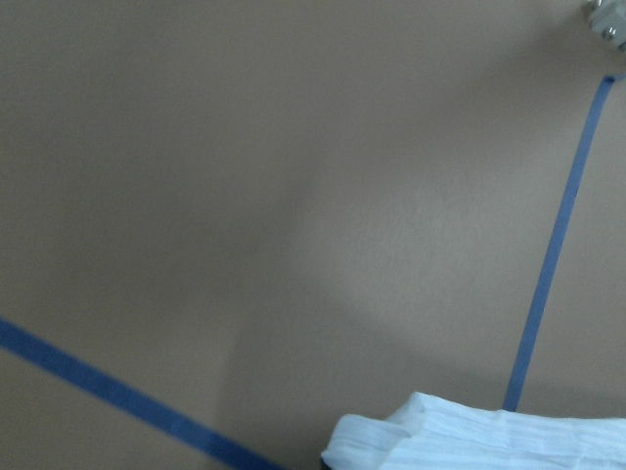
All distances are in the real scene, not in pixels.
Point (185,350) and point (2,330) sit about 7.7 cm from each other.
The Euclidean distance from point (279,86) to point (42,210) measures 14.0 cm.
Of point (185,350) and point (279,86), the shallower in depth is point (185,350).
In this image, the depth of point (42,210) is roughly 21.0 cm.
